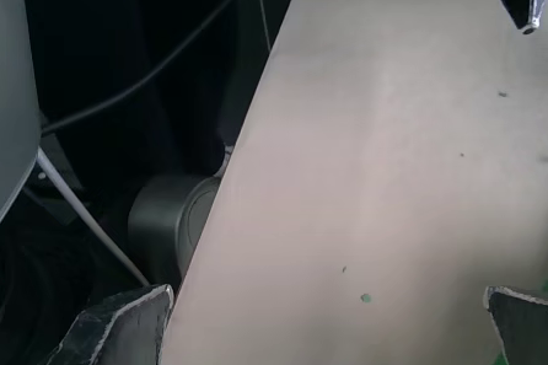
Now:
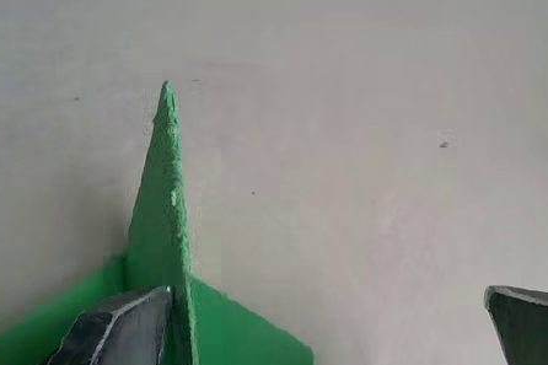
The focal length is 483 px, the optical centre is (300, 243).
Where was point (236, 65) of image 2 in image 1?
out of view
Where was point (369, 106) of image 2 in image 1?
out of view
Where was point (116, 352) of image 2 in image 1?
on the gripper
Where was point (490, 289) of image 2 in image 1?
on the gripper
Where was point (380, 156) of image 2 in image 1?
out of view
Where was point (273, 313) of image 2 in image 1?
out of view
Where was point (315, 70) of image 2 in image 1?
out of view
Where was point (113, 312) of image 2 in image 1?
on the gripper
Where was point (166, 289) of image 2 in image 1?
on the gripper
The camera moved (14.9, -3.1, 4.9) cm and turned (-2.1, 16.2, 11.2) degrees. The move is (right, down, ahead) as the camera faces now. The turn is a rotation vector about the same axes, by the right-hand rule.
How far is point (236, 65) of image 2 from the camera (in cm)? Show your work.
Match in image 1: out of view, so can't triangulate
Depth ~ 19.0 cm
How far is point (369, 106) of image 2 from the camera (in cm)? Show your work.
Match in image 1: out of view, so can't triangulate
Depth ~ 18.8 cm
